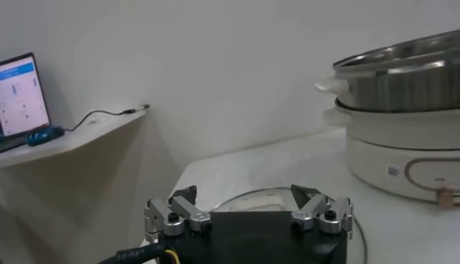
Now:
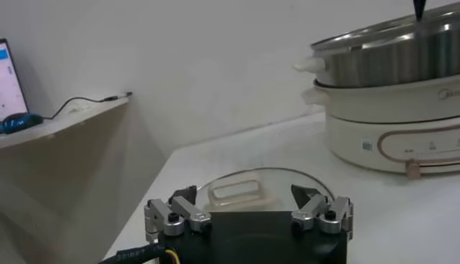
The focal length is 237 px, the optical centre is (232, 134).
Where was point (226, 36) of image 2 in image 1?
[244, 51]
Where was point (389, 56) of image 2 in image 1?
[420, 82]
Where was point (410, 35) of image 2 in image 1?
[441, 63]
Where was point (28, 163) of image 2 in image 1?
[46, 171]
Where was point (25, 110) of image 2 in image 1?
[47, 121]
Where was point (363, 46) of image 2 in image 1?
[389, 71]
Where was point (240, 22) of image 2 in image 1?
[258, 38]
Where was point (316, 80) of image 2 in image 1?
[338, 100]
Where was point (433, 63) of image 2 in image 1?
out of view
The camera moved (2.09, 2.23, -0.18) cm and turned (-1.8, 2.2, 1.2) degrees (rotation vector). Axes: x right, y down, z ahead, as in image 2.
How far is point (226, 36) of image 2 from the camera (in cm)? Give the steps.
Same point in image 1: (244, 51)
Lens distortion: small
Without the rotation = (244, 51) rotated by (1.8, -2.2, -1.2) degrees = (233, 42)
Shift in x = 233 − 226 = 7 px, too small to triangulate
Estimated depth ≈ 69.3 cm
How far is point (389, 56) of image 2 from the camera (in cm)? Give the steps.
Same point in image 1: (420, 82)
Lens distortion: small
Without the rotation = (420, 82) rotated by (1.8, -2.2, -1.2) degrees = (406, 72)
Shift in x = 406 − 389 = 17 px
Pixels from centre = 406 − 232 = 174 px
Depth = (focal length × move right − pixels from centre × move ahead) / shift = (237 × 2.09 − 174 × (-0.18)) / 17 = (495.33 − (-31.32)) / 17 = 526.65 / 17 = 31.0 cm
